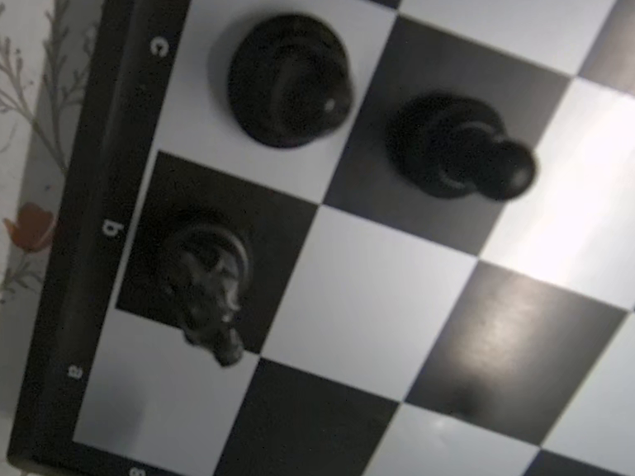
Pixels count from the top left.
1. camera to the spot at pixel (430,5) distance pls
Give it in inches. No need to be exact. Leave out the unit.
4
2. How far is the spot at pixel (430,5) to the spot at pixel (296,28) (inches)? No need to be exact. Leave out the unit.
1
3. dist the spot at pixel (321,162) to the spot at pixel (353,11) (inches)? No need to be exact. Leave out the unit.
1
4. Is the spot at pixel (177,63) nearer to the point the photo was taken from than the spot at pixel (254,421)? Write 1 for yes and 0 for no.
1
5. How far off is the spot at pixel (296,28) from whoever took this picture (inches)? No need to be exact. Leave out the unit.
4
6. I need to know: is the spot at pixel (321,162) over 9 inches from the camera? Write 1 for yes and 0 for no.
0
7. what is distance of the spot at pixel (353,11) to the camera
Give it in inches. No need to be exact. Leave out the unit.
4
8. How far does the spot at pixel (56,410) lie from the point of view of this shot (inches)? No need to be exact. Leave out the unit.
4
